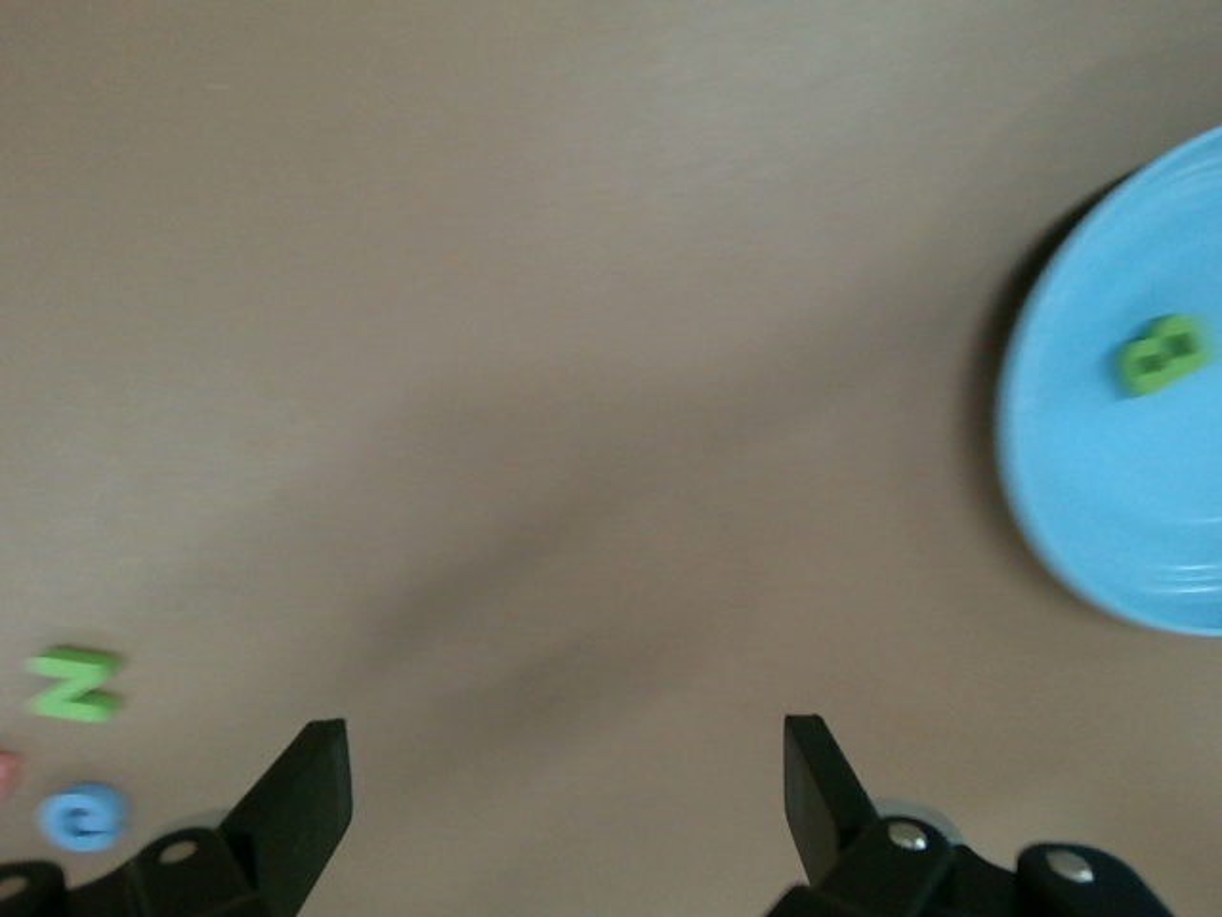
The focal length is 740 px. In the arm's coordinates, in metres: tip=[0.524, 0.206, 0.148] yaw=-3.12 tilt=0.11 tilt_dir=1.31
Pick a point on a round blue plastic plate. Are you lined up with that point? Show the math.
Round blue plastic plate: pixel (1110, 469)
Where the gripper would land: (597, 523)
Error right in the image ≈ 0.210 m
Error up in the image ≈ 0.023 m
Image right, in the arm's axes = (cos(yaw), sin(yaw)) = (cos(-3.12), sin(-3.12)) = (-1.000, -0.022)
Image up, in the arm's axes = (-sin(yaw), cos(yaw)) = (0.022, -1.000)
Move = error right × image right + error up × image up = 0.210 × (-1.000, -0.022) + 0.023 × (0.022, -1.000) = (-0.209, -0.028) m
Goal = tip + move = (0.524, 0.206) + (-0.209, -0.028) = (0.315, 0.178) m
Length of the move = √((-0.209)² + (-0.028)²) = 0.211 m
Lined up (within 0.02 m)? 0.211 ≥ 0.02, so no
